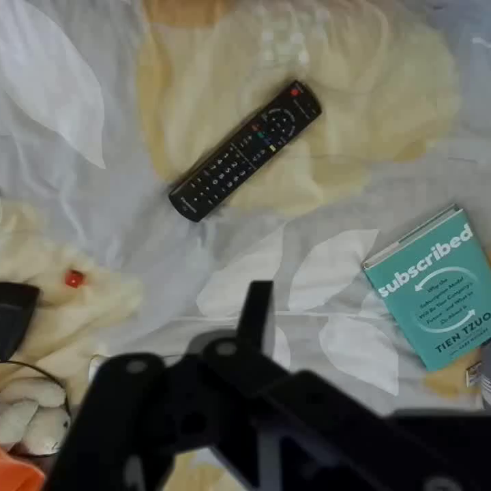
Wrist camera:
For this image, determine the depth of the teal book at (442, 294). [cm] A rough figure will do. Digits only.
76
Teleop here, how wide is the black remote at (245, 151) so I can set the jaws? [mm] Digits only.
53
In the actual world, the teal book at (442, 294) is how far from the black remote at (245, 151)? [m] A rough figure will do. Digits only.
0.37
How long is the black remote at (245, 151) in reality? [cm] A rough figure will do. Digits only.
21
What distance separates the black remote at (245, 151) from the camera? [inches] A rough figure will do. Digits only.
23
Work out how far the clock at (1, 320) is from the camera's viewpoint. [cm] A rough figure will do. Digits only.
60
